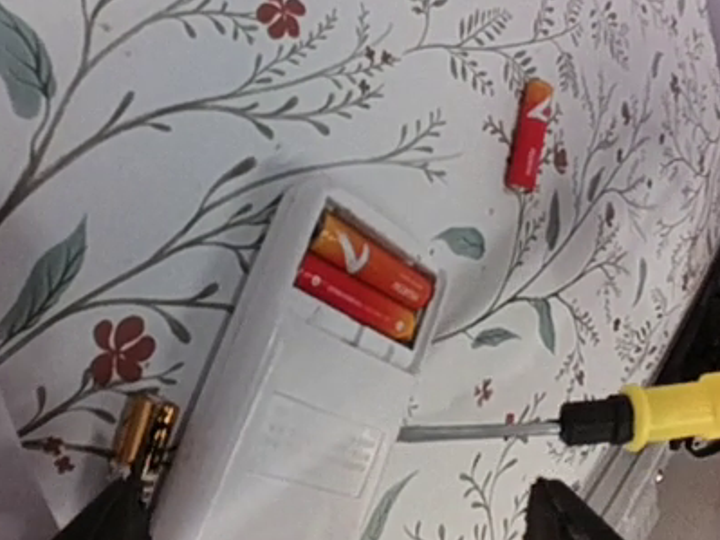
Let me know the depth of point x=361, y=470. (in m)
0.148 m

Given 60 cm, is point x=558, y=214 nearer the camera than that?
yes

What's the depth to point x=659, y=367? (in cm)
35.1 cm

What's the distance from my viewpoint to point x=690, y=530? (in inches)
18.7 in

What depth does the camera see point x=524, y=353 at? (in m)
0.229 m

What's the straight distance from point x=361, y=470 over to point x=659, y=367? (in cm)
27.5 cm

